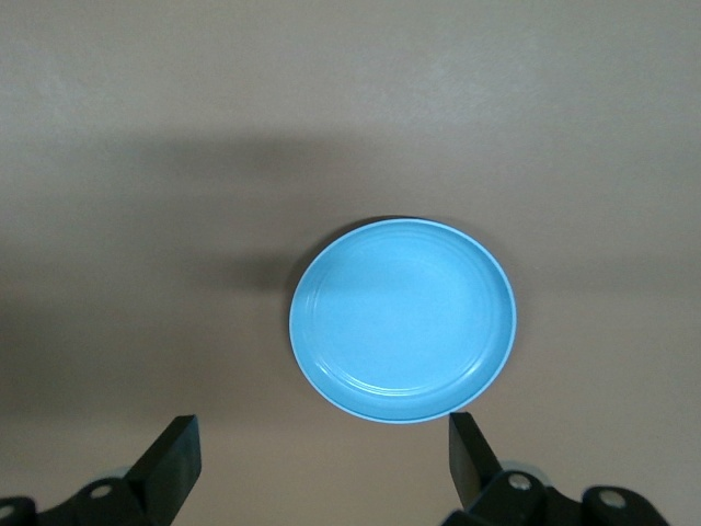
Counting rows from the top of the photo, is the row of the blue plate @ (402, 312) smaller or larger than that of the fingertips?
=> Smaller
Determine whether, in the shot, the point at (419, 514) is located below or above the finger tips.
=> Below
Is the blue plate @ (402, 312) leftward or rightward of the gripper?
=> Right
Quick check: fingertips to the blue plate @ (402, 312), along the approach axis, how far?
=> 22 centimeters
